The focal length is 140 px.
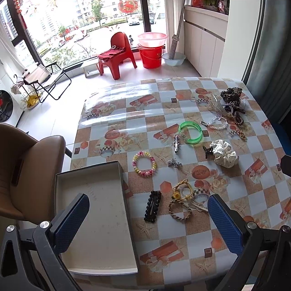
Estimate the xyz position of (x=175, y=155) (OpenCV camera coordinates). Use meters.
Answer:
(0.087, 0.029, 0.397)

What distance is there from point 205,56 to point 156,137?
1272mm

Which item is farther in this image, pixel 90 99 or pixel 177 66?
pixel 177 66

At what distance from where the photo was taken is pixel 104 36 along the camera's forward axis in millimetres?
1592

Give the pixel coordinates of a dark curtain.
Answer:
(288,50)

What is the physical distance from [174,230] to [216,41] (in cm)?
133.1

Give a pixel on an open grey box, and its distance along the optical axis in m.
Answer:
[98,222], 0.313 m

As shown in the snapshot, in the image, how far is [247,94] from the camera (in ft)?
1.678

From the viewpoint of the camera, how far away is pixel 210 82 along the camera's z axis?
1.813ft

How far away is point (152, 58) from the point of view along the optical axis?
60.87 inches

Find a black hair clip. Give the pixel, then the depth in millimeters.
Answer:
[152,206], 324 millimeters

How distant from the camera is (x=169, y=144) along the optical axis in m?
0.419

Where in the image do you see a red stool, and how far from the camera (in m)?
(116, 54), 1.428 m

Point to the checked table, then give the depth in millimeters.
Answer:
(260, 217), 261 millimeters

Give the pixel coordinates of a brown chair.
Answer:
(1, 167)

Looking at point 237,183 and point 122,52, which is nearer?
point 237,183

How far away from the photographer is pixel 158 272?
0.234 m

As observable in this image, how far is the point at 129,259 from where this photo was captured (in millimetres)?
259

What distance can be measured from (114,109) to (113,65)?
1294mm

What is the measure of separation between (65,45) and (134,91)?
2068 millimetres

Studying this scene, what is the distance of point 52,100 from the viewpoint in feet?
5.480

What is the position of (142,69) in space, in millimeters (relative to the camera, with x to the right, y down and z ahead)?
(-43, -1027, 1709)

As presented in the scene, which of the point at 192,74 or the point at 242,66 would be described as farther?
the point at 192,74
